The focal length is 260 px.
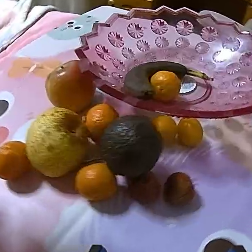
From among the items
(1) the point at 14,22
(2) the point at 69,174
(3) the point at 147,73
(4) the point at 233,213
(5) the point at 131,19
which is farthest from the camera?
(1) the point at 14,22

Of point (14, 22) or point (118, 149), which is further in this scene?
point (14, 22)

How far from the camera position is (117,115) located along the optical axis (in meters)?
0.287

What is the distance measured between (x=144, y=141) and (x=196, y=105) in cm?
15.6

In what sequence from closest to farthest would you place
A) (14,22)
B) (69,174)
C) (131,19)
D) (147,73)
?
(69,174) < (147,73) < (131,19) < (14,22)

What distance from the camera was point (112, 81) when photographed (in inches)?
12.91

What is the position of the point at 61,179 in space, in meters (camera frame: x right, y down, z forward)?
(-0.071, 0.056, 0.274)

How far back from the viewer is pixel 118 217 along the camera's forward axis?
0.242m

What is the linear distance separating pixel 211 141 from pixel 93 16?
0.416 m

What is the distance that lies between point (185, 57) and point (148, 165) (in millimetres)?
258

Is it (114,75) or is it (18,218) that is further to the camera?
(114,75)

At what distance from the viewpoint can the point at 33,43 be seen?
0.487 metres

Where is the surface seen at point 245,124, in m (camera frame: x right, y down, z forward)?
(0.159, -0.006, 0.325)

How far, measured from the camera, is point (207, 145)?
30.1 cm

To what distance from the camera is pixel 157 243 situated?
223 mm

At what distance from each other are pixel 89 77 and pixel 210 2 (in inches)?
61.63

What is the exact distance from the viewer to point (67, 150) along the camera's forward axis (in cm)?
24.5

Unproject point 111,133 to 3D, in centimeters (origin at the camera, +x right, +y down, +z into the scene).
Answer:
(-1.3, 0.6, 22.6)

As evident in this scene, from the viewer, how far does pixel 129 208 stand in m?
0.248

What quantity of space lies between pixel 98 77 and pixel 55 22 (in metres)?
0.670

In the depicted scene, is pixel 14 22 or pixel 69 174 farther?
pixel 14 22

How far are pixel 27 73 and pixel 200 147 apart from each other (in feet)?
1.011

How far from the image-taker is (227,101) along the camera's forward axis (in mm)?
323
